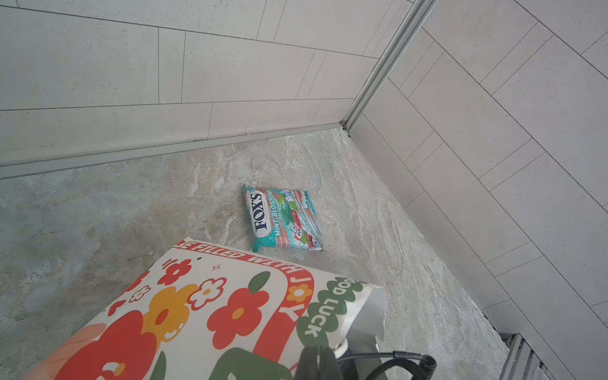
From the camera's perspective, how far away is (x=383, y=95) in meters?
0.80

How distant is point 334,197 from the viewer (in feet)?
2.08

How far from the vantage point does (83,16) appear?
0.34 m

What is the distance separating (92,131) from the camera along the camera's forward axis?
1.455ft

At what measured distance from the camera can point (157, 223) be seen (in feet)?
1.40

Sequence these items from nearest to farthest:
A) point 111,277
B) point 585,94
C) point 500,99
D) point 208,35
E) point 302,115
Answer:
1. point 111,277
2. point 208,35
3. point 585,94
4. point 500,99
5. point 302,115

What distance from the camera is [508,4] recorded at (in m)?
0.54

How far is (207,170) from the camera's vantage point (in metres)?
0.52

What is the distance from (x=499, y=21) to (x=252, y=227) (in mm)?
651

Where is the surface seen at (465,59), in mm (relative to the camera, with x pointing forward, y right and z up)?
(617, 382, 286)

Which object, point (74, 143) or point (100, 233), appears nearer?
point (100, 233)

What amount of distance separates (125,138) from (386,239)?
0.57 metres

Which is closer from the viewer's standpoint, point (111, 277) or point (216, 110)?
point (111, 277)

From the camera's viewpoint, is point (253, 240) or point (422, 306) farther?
point (422, 306)

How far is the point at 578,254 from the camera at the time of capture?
0.53 metres

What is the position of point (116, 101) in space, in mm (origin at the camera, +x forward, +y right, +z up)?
(428, -287, 126)

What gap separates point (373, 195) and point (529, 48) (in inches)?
16.87

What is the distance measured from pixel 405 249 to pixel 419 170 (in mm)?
249

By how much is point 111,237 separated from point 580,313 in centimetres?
93.8

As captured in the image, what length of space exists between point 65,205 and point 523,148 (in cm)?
85.6

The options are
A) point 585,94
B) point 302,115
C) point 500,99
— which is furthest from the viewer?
point 302,115

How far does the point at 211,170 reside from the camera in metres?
0.53

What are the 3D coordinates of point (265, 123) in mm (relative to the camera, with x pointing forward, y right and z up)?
(670, -95, 151)
